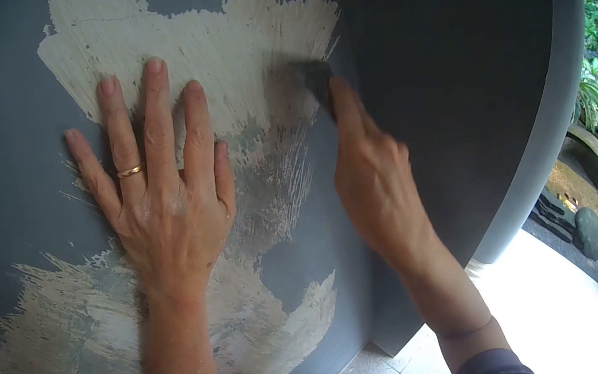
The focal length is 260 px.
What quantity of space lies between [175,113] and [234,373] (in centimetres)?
41.9

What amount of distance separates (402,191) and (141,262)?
0.657 feet

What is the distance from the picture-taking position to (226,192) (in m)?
0.185

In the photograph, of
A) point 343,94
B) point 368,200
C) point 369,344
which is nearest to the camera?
point 368,200

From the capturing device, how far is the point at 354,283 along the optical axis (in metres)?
0.571

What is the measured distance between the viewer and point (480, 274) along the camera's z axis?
131.3 cm

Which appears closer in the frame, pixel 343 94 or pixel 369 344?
pixel 343 94

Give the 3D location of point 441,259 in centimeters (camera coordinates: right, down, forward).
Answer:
(12.7, 6.1, 19.6)

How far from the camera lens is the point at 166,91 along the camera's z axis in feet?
0.435

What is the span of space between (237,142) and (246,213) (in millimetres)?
72

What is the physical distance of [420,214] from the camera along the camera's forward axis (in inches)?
7.44

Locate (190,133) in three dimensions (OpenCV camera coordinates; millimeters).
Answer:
(-64, -33, 141)

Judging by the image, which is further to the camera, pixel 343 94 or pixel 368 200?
pixel 343 94

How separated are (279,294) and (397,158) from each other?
26.2 cm

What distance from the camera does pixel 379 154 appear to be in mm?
181

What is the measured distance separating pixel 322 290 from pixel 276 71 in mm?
389

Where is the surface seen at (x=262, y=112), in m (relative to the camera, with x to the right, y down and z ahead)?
(-0.031, -0.064, 0.211)

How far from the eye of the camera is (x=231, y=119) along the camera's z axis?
194mm

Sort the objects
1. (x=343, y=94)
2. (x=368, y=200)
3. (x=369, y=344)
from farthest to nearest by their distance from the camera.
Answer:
(x=369, y=344)
(x=343, y=94)
(x=368, y=200)

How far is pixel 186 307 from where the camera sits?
16.6 cm

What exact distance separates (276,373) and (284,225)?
0.435 m

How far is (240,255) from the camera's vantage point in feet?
0.850
